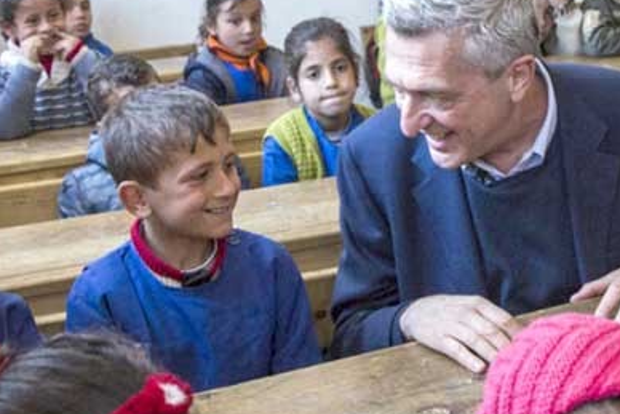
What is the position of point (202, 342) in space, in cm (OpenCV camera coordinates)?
(-20, 25, 225)

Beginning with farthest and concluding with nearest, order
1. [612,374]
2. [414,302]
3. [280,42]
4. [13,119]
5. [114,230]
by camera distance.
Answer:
1. [280,42]
2. [13,119]
3. [114,230]
4. [414,302]
5. [612,374]

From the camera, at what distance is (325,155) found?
3.63 meters

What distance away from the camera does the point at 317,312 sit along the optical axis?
2.76 metres

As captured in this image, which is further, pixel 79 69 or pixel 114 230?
pixel 79 69

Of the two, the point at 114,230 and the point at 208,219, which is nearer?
the point at 208,219

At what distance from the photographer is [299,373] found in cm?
179

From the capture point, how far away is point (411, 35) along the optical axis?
78.5 inches

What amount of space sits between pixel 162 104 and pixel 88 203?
1.03m

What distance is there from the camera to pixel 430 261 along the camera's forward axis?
2.17m

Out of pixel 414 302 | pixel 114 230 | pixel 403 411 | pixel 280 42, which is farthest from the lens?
pixel 280 42

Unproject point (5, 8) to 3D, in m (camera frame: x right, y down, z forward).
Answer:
(-1.09, -0.71, 4.48)

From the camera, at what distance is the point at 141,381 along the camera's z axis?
3.82 ft

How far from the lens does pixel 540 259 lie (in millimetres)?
2129

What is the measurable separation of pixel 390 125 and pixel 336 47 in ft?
5.12

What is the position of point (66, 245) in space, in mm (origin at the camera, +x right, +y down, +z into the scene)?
(-528, 84, 2702)

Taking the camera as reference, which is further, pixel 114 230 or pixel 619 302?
pixel 114 230

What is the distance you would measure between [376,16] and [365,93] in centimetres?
44

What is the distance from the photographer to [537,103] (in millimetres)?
2097

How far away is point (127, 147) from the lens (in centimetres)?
231

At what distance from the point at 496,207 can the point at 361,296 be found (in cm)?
30

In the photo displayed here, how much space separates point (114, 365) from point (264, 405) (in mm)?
535

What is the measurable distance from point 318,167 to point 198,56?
1.50 meters
